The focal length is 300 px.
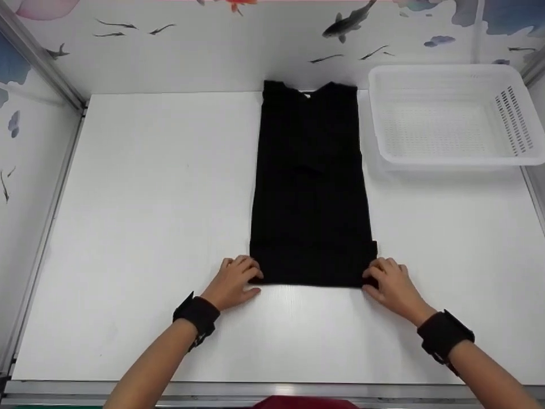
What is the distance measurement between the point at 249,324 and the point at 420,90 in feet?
2.267

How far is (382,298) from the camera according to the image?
56.0cm

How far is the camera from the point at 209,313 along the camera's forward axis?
52.0 centimetres

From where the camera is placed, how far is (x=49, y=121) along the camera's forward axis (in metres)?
0.765

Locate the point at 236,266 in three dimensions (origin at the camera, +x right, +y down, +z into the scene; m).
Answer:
(-0.071, 0.120, 0.591)

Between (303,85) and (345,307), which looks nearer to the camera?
(345,307)

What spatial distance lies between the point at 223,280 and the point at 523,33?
2.804ft

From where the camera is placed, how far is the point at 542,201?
757 mm

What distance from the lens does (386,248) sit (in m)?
0.659

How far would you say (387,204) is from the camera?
0.706 metres

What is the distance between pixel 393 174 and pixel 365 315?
33.9cm

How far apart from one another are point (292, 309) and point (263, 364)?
4.53 inches

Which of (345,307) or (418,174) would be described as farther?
(418,174)

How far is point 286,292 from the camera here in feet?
2.056

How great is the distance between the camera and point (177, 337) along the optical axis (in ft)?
1.513

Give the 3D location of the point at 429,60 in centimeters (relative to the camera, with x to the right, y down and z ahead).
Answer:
(38.3, -35.2, 74.7)

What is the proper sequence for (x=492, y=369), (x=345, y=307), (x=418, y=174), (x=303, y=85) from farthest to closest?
(x=303, y=85) > (x=418, y=174) > (x=345, y=307) > (x=492, y=369)

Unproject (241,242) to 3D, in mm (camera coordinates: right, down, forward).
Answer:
(-68, 84, 665)

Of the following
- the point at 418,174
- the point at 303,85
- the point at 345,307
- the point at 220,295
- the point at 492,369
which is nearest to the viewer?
the point at 492,369

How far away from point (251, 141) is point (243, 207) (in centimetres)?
18.2

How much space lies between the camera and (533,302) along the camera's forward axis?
0.614 meters

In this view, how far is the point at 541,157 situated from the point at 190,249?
75.4 cm

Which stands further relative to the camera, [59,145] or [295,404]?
[59,145]
